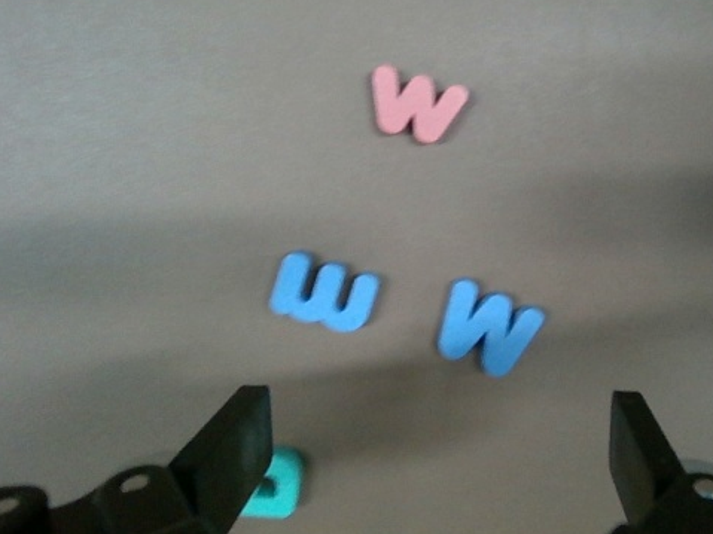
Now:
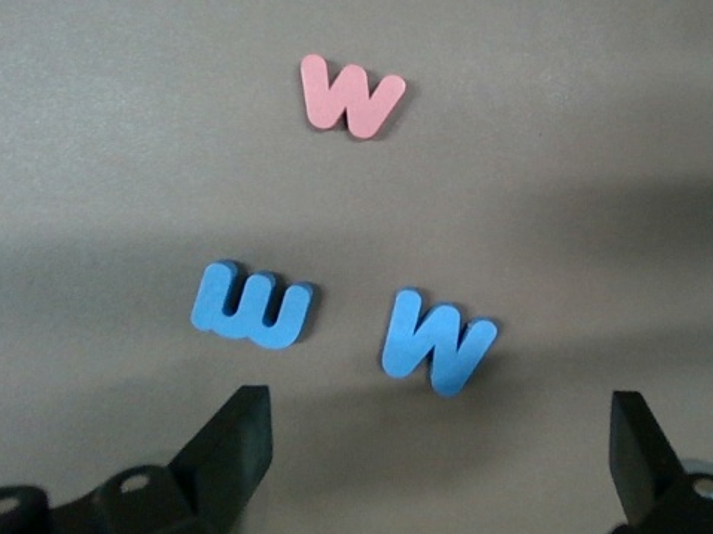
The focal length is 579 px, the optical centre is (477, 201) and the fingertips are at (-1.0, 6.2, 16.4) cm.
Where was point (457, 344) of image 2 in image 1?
[507, 330]
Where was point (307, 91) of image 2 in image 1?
[378, 99]
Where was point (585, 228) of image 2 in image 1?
[627, 225]
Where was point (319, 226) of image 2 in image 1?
[384, 222]
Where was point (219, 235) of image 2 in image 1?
[294, 229]
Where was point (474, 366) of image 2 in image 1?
[522, 350]
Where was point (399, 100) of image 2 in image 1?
[461, 108]
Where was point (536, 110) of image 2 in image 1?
[582, 118]
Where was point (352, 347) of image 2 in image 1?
[412, 331]
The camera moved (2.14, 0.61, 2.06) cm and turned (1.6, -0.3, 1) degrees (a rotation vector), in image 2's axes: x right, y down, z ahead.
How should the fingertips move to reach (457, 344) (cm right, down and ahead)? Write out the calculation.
Same point in image 1: (507, 330)
Lens distortion: small
With the camera's turn undone = (507, 330) rotated by (-1.6, 0.3, -1) degrees = (513, 347)
Parallax in x = 513 - 457 = 56 px
Pixels from centre = 513 - 477 = 36 px
Depth = (focal length * move right - pixels from centre * move ahead) / parallax = (579 * 2.14 - 36 * 2.06) / 56 = (1239.06 - 74.16) / 56 = 1164.9 / 56 = 20.8 cm
Right of the camera = (x - centre x) * depth / focal length = (457 - 477) * 20.8 / 579 = -0.7 cm
Down from the camera = (y - centre y) * depth / focal length = (344 - 201) * 20.8 / 579 = 5.1 cm
From the fingertips = (right, down, depth) - fingertips = (-0.7, 5.1, 20.8) - (-1.0, 6.2, 16.4) = (0.3, -1.1, 4.4) cm
Between the fingers? no
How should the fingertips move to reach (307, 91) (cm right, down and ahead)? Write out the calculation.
Same point in image 1: (378, 99)
Lens distortion: small
With the camera's turn undone = (378, 99) rotated by (-1.6, 0.3, -1) degrees = (380, 117)
Parallax in x = 380 - 307 = 73 px
Pixels from centre = 380 - 477 = -97 px
Depth = (focal length * move right - pixels from centre * move ahead) / parallax = (579 * 2.14 - (-97) * 2.06) / 73 = (1239.06 - (-199.82)) / 73 = 1438.88 / 73 = 19.7 cm
Right of the camera = (x - centre x) * depth / focal length = (307 - 477) * 19.7 / 579 = -5.8 cm
Down from the camera = (y - centre y) * depth / focal length = (91 - 201) * 19.7 / 579 = -3.7 cm
From the fingertips = (right, down, depth) - fingertips = (-5.8, -3.7, 19.7) - (-1.0, 6.2, 16.4) = (-4.8, -9.9, 3.3) cm
Between the fingers? no
